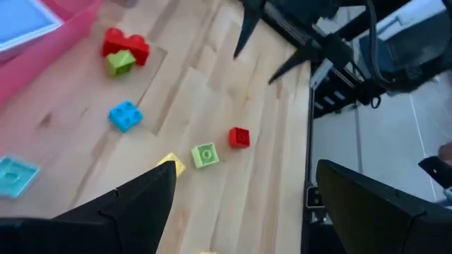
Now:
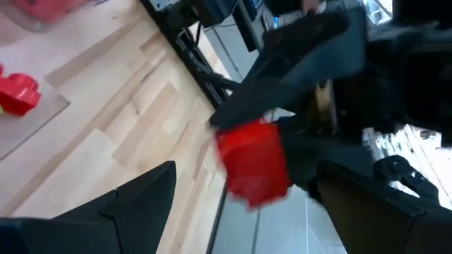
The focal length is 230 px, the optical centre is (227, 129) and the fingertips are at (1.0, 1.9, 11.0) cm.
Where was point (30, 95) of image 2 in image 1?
[144, 46]
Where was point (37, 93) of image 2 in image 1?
[147, 44]
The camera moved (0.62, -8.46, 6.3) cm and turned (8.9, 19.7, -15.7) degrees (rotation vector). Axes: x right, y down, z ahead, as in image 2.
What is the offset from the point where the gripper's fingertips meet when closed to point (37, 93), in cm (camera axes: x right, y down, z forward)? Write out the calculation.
Match in image 1: (147, 44)
Lens distortion: small
With the camera's turn undone = (147, 44) rotated by (-8.9, -19.7, 15.7) degrees = (78, 39)
Parallax in y = 39 - 93 = -54 px
Pixels from centre = 39 - 129 = -90 px
Depth = (focal length * move down - pixels from centre * move ahead) / parallax = (230 * (-8.46) - (-90) * 6.3) / (-54) = (-1945.8 - (-567)) / (-54) = -1378.8 / (-54) = 25.5 cm
Right of the camera ~ -21.4 cm
Down from the camera ~ -4.0 cm
Offset = (right, down, depth) - fingertips = (-21.4, -4.0, 25.5) - (1.0, 1.9, 11.0) = (-22.4, -5.9, 14.5) cm
Between the fingers? no
